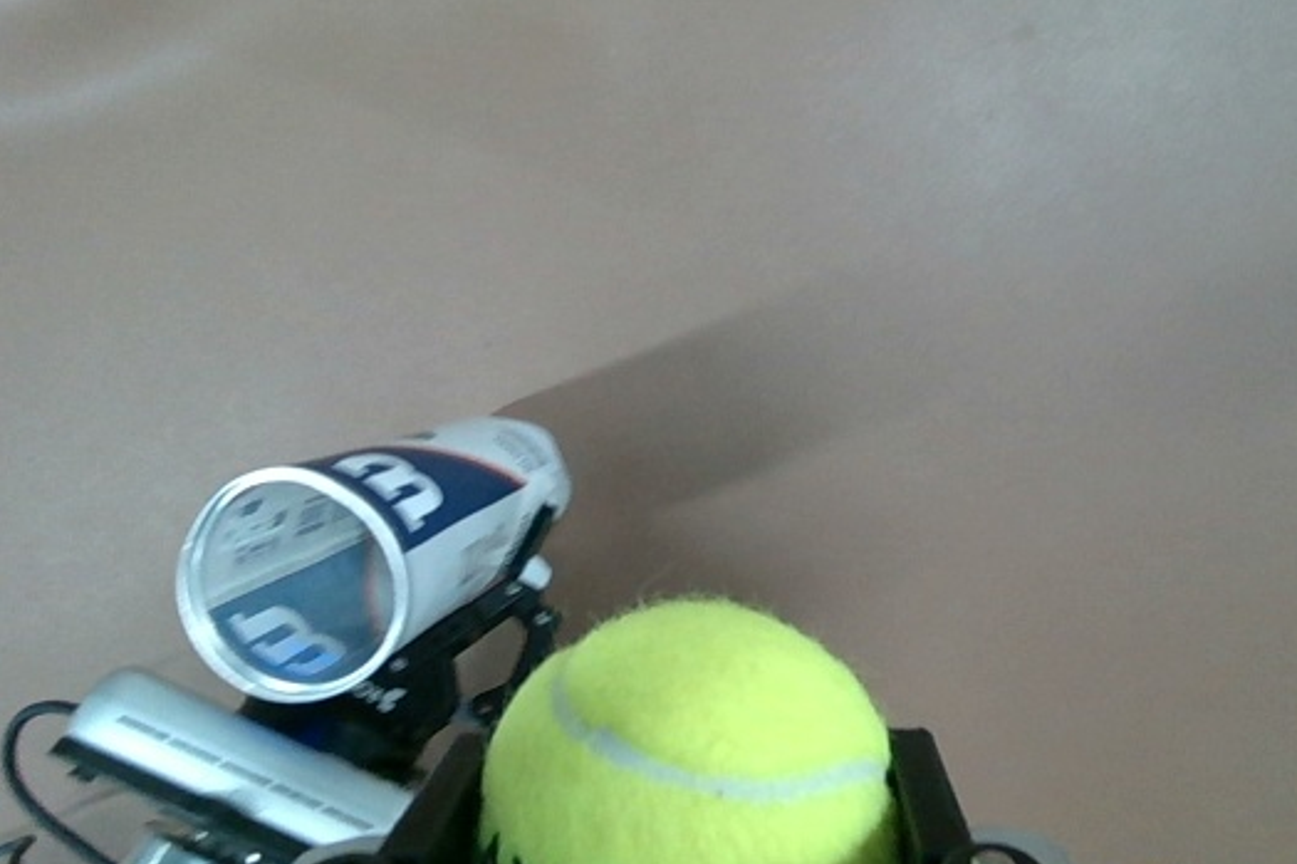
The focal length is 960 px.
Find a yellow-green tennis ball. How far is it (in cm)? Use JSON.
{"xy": [686, 813], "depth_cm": 11.4}
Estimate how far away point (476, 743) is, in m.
0.147
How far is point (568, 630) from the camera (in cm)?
51.9
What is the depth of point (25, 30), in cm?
47.6
